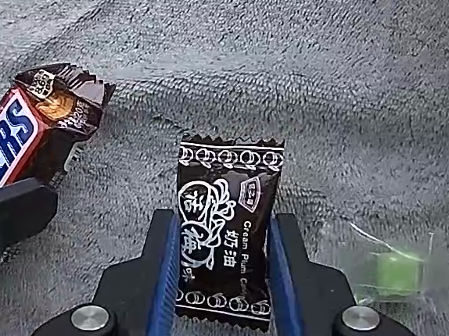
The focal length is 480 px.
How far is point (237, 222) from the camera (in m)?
0.120
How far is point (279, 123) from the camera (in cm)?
14.8
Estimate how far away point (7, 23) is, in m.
0.181
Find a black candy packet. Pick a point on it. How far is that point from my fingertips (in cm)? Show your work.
Where the fingertips would meet: at (221, 237), depth ≈ 12.9 cm
Black candy packet: at (225, 180), depth ≈ 12.3 cm
Forward = object depth − fingertip depth = 12.3 − 12.9 = -0.6 cm
Right of the fingertips ≈ 0.1 cm
Down from the fingertips ≈ -1.7 cm
Distance = √(forward² + right² + down²) = √((-0.6)² + 0.1² + (-1.7)²) = 1.8 cm
